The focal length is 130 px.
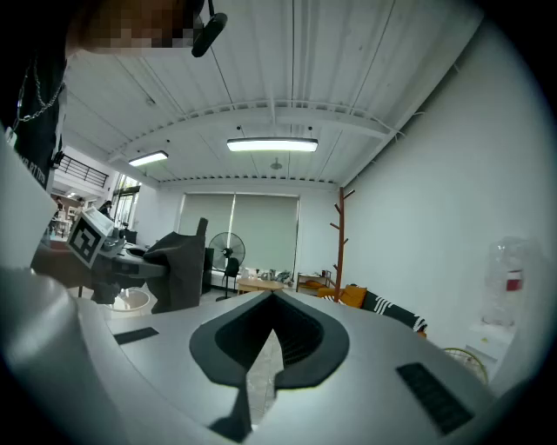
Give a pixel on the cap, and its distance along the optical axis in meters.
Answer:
(178, 270), 0.203 meters

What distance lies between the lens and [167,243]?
8.34 inches

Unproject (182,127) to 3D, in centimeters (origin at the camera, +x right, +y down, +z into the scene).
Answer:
(-136.7, -137.8, 138.5)

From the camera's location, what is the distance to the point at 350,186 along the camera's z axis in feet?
9.05

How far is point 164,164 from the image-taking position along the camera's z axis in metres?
2.50

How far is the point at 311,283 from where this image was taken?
101.94 inches

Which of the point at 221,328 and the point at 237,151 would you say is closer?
the point at 221,328

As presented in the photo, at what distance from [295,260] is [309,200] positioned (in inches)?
59.70

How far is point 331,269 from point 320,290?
843mm

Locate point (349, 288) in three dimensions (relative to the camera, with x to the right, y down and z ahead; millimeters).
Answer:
(1239, 1126, 1994)

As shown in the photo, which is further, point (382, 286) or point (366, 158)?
point (366, 158)

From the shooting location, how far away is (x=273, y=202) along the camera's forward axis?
3.38 metres

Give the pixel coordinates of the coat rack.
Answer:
[341, 237]

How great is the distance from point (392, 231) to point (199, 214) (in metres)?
4.26

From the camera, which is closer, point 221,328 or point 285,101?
point 221,328

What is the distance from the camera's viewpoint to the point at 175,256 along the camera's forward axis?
197 mm

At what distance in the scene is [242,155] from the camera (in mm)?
2319

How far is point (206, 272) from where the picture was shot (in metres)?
2.65

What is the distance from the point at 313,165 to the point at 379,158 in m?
1.23
